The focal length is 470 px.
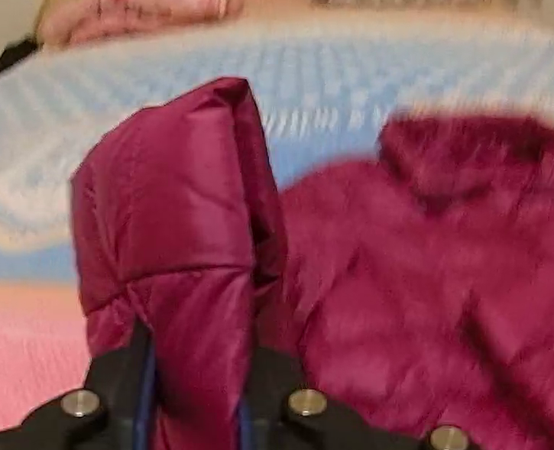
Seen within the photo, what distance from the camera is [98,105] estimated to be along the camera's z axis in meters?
0.733

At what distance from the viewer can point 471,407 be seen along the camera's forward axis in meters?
0.241

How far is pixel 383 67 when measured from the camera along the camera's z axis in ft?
2.665

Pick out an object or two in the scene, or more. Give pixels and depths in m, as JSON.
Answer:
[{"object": "sleeve", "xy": [175, 224], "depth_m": 0.089}]

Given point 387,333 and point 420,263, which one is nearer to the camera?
point 387,333

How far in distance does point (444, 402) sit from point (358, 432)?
8.26 inches

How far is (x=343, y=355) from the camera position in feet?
0.903

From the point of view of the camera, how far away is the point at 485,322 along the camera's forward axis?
28.9 centimetres

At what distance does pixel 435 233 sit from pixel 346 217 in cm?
7.6

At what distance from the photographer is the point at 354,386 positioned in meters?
0.262

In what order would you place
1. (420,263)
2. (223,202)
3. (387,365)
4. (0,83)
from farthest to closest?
(0,83) > (420,263) > (387,365) > (223,202)

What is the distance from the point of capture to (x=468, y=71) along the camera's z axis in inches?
31.09

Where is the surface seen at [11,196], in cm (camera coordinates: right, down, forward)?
(-32.0, -3.1, 50.0)

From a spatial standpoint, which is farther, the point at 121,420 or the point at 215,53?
the point at 215,53

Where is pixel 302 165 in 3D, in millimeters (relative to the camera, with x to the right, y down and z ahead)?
(30, -67, 529)

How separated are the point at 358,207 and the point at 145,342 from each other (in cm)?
32.3

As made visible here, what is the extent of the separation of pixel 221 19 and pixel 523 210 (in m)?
1.040

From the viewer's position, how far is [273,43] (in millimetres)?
986
